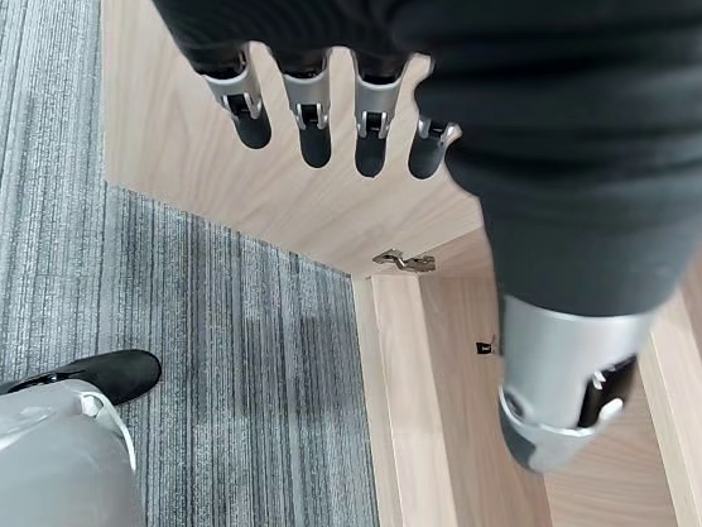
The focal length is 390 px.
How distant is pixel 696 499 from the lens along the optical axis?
314 millimetres

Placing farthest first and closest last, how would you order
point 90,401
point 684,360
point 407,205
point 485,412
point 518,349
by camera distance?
point 485,412, point 407,205, point 684,360, point 90,401, point 518,349

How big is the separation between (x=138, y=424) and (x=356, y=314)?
1.204ft

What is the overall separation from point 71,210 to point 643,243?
63.0 cm

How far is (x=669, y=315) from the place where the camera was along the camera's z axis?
1.149 feet

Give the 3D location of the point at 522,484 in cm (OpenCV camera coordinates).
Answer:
(30.3, 39.1, 70.6)

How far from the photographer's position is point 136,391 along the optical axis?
495mm

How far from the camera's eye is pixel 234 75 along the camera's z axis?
12.4cm

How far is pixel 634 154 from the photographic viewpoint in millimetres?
53

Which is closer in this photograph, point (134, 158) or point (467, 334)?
point (134, 158)

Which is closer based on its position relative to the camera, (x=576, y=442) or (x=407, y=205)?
(x=576, y=442)

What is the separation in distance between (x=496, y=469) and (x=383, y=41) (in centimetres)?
76.4

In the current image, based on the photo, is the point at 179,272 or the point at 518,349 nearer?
the point at 518,349

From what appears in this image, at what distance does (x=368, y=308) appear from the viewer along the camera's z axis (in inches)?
26.76

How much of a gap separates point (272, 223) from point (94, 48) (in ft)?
1.28

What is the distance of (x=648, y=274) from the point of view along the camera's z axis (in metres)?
0.07

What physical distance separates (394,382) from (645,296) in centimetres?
60.2

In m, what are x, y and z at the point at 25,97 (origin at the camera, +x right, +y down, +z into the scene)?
(-0.443, -0.226, 0.541)

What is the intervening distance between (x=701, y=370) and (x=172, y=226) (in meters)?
0.63

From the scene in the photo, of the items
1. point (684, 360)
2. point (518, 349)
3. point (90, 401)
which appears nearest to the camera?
point (518, 349)

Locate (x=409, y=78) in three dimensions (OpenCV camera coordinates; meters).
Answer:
(0.046, -0.143, 0.313)

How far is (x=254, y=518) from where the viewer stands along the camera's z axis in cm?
54.2

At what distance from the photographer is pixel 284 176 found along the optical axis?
0.45 meters
